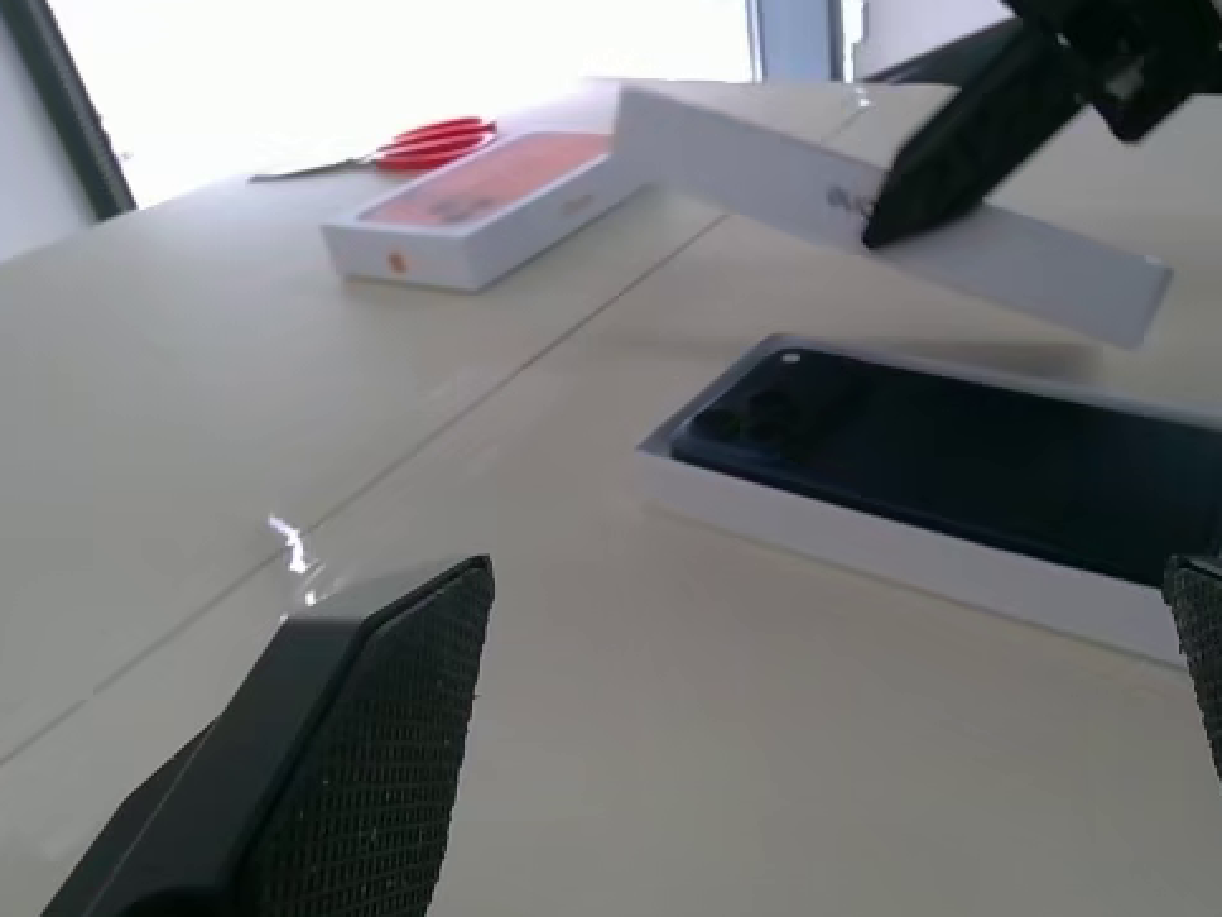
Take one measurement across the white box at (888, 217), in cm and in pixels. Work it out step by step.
Real size: about 18.3 cm
Endpoints: (617, 125), (1157, 310)
Size in the image = sqrt((1157 - 617)^2 + (310 - 125)^2) = 571 px
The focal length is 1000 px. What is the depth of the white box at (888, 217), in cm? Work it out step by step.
Depth = focal length * real size / size in the image = 1000 * 18.3 / 571 = 32.0 cm
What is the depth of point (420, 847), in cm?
8.2
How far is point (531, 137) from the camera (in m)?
0.58
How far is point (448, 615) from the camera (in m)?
0.09
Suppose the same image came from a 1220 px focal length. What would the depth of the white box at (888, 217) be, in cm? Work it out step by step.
Depth = focal length * real size / size in the image = 1220 * 18.3 / 571 = 39.1 cm
